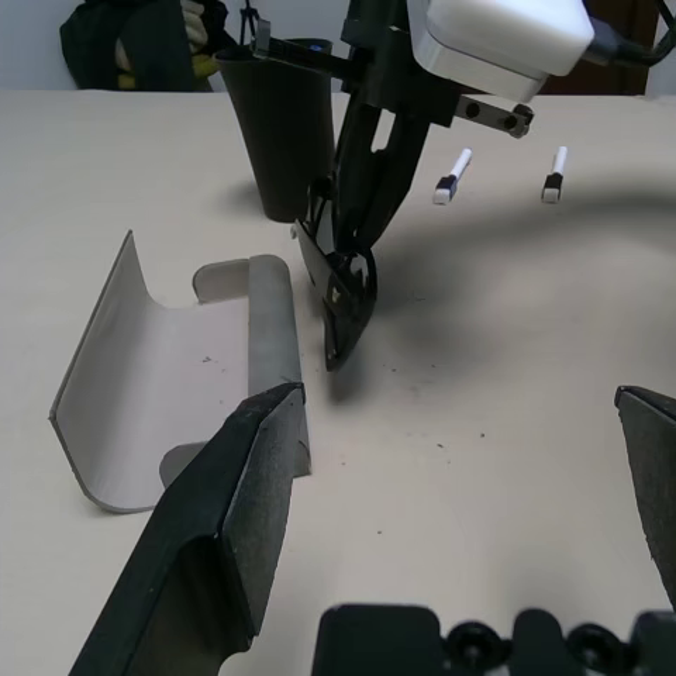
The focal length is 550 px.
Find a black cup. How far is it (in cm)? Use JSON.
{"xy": [282, 102], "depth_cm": 35.8}
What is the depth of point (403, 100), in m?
0.21
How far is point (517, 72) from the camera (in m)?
0.18
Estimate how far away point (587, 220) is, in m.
0.38
